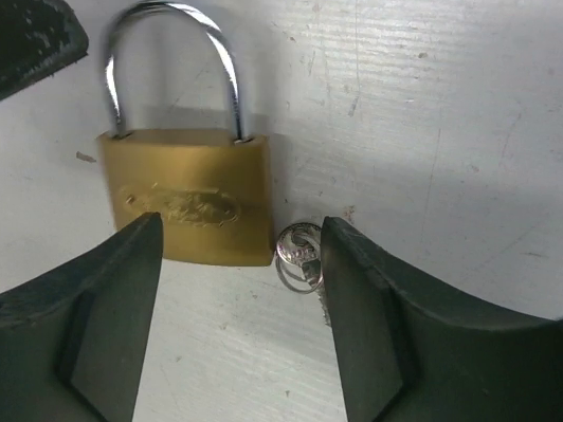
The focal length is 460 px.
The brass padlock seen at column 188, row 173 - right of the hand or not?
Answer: no
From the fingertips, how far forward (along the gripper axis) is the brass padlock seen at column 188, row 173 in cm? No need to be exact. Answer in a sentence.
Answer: The forward distance from the fingertips along the tool axis to the brass padlock seen at column 188, row 173 is 2 cm.
